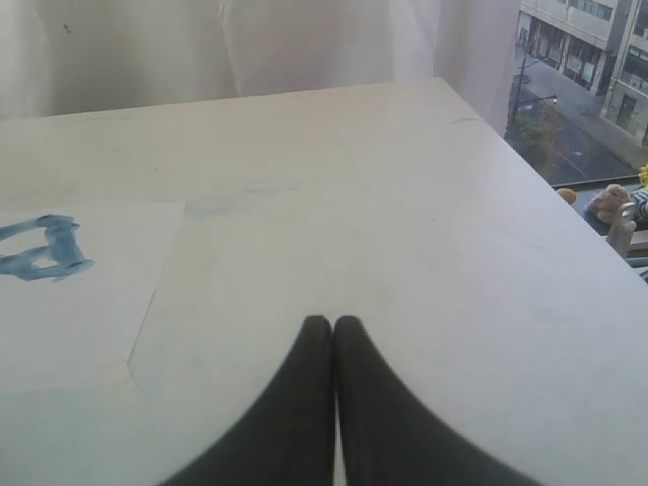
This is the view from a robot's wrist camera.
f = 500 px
(1) farther from camera: the surface at (586, 145) or the surface at (465, 254)?
Solution: The surface at (586, 145).
(2) How much farther from the camera is the surface at (252, 125) than the surface at (151, 197)?
Solution: Approximately 5.2 inches.
(3) Looking at this photo, what's the depth of the surface at (625, 65)?
Solution: Approximately 92.8 inches.
(4) Relative to the camera, is the surface at (534, 54) nearer than the surface at (346, 64)?
Solution: No.
(5) how far apart the surface at (252, 125) and the surface at (465, 254)
Solution: Approximately 13.5 inches.
(6) How far is the surface at (346, 64) from the surface at (625, 65)?
Solution: Approximately 84.9 inches.
